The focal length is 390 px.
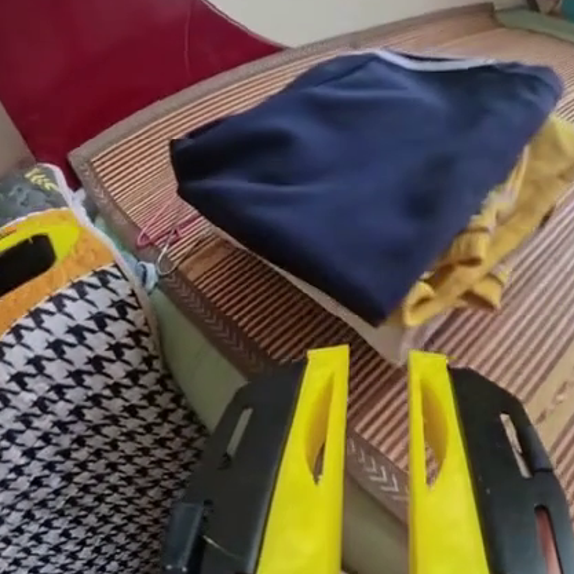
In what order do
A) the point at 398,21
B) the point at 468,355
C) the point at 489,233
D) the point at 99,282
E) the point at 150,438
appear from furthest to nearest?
the point at 398,21 → the point at 150,438 → the point at 99,282 → the point at 468,355 → the point at 489,233

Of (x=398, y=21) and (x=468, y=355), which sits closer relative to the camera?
(x=468, y=355)

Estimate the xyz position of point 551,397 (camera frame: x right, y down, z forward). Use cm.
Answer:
(25.2, 9.9, 29.8)

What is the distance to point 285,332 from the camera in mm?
449

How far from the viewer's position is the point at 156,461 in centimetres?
53.5

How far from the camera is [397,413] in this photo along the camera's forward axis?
341 mm

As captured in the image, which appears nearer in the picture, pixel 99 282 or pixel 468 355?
pixel 468 355

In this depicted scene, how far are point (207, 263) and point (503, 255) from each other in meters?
0.390

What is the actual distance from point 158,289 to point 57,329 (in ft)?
0.556

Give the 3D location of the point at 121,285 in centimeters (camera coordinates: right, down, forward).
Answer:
(-19.7, -0.8, 45.0)

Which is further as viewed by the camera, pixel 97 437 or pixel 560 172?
pixel 97 437

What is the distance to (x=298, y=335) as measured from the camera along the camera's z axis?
0.442m

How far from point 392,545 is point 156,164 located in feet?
2.558

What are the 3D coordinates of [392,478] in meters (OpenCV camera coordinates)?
(0.088, 0.165, 0.296)

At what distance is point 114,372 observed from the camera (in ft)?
1.464

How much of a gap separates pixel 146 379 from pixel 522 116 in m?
0.512

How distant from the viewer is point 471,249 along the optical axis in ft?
0.884

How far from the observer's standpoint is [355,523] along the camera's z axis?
29.1 cm

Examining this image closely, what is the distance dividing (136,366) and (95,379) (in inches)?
2.12

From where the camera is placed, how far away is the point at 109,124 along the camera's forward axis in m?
0.726

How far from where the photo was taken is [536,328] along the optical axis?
1.139 ft

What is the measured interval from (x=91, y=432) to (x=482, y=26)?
1.587 metres

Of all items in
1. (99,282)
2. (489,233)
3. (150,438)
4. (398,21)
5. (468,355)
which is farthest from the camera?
(398,21)
